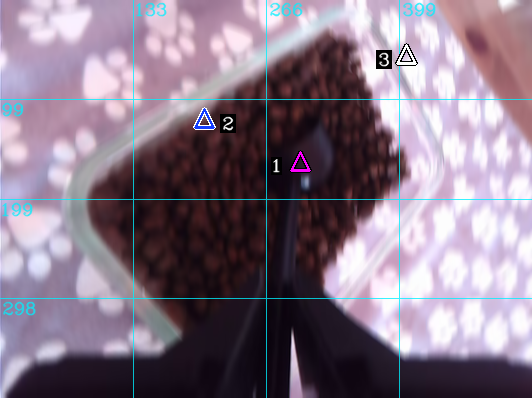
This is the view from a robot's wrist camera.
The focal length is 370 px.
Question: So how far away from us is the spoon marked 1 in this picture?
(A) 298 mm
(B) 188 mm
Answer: (B) 188 mm

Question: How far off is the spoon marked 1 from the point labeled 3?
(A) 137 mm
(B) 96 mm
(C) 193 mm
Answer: (C) 193 mm

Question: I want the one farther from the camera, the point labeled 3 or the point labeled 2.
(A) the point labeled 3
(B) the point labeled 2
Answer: (A) the point labeled 3

